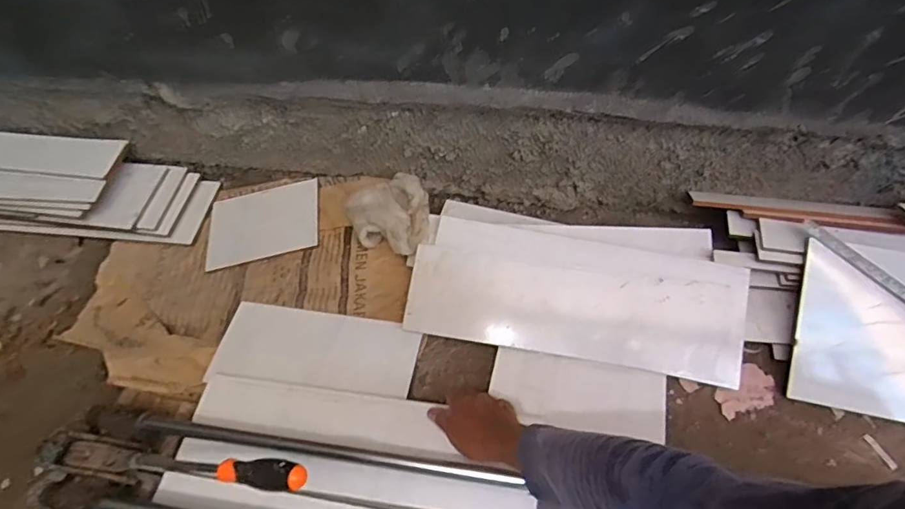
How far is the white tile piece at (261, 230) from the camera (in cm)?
97.2
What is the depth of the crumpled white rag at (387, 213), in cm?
91.8
